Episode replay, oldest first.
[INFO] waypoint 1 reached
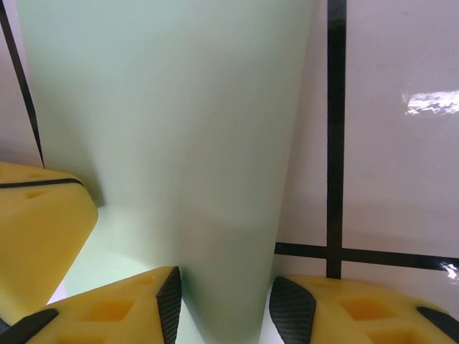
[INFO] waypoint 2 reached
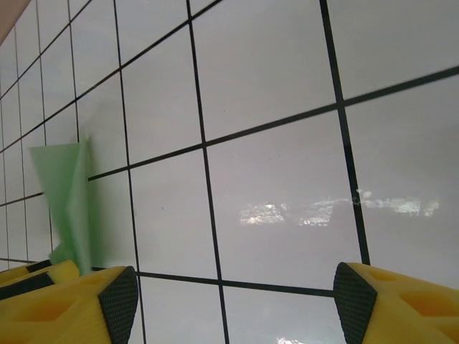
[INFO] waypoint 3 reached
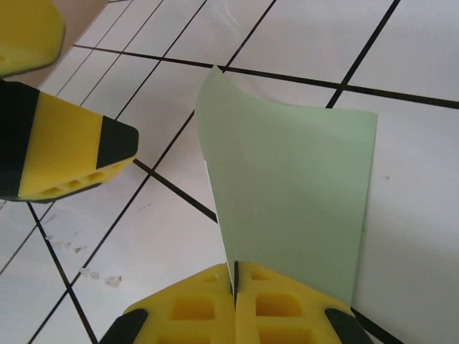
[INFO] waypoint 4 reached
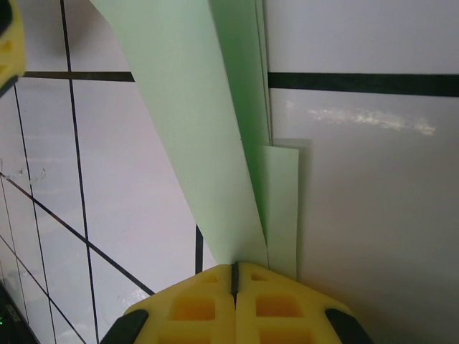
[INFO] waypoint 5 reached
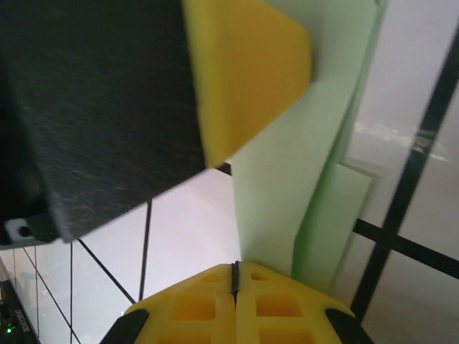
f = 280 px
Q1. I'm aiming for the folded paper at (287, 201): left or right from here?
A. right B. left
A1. A.

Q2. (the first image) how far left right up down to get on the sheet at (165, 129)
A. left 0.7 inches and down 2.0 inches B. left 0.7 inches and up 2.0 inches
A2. B.

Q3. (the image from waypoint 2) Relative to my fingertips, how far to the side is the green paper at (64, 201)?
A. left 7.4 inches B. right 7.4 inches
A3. A.

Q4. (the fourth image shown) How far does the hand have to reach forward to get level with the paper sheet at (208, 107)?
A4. 0.7 inches

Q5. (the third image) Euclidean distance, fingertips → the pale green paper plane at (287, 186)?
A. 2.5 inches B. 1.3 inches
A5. A.

